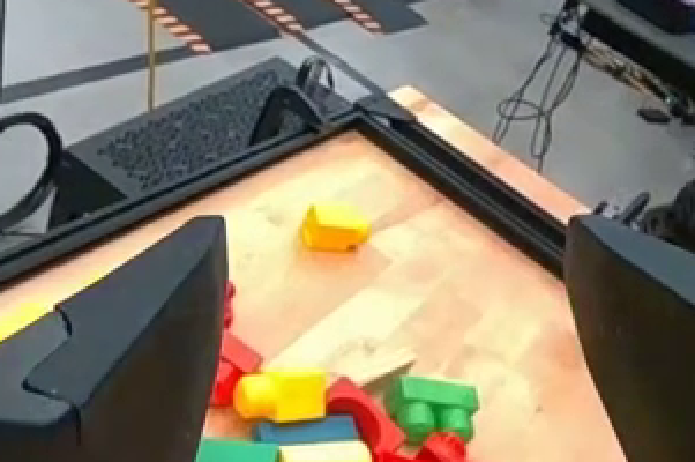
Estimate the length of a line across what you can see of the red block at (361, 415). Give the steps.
Actual span ~ 6.0 cm
Edges: (329, 388), (398, 446)
Span in pixels = sqrt((398 - 329)**2 + (446 - 388)**2) = 90 px
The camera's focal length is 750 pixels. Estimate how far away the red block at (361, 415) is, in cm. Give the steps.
Distance = focal length * actual span / span in pixels = 750 * 6.0 / 90 = 50.0 cm
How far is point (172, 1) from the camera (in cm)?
283.3
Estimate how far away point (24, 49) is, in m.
2.212
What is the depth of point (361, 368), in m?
0.586
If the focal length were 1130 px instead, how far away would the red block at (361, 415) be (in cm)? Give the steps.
Distance = focal length * actual span / span in pixels = 1130 * 6.0 / 90 = 75.3 cm
